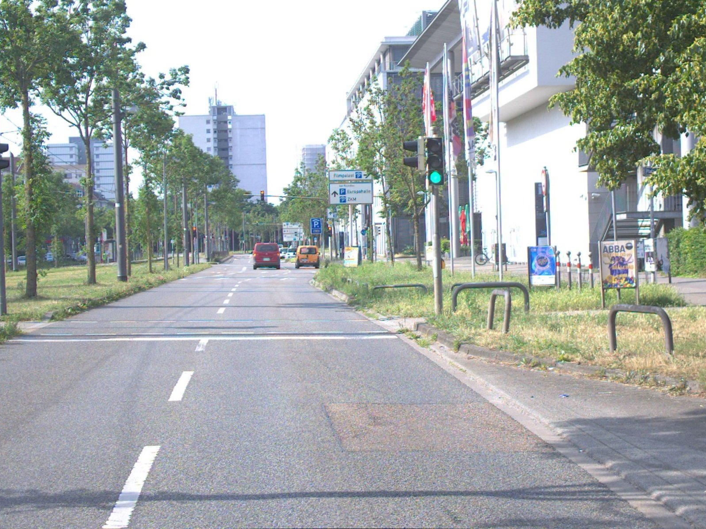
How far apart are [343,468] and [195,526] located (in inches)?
82.5

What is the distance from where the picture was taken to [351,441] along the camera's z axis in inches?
448

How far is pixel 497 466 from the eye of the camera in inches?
398

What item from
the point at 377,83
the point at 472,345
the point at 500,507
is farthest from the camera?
the point at 377,83

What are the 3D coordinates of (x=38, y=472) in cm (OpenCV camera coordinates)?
(-205, 135, 984)

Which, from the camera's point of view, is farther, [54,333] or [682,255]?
[682,255]

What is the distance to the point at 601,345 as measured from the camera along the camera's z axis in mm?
17389

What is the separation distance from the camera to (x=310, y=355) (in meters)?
19.1

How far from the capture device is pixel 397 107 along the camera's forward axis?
60638 millimetres

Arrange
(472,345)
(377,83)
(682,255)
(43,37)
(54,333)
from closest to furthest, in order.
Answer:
(472,345)
(54,333)
(43,37)
(682,255)
(377,83)

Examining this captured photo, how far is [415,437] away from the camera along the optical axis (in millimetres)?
11477

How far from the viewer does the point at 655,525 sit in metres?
8.15

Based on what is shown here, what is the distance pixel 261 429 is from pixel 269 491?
9.95ft

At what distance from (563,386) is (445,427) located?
2827mm

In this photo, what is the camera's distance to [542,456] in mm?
10587

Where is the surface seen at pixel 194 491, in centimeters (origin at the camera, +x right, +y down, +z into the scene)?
(-95, 136, 911)

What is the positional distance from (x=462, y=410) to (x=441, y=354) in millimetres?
5782

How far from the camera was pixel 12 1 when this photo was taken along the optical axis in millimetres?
33950

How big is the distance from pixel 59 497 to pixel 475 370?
27.8ft

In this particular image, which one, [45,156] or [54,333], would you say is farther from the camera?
[45,156]

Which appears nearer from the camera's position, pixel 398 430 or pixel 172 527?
pixel 172 527

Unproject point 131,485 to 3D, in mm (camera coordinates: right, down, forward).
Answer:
(-1391, 1376, 9478)

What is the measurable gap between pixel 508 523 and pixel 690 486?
1.51 metres
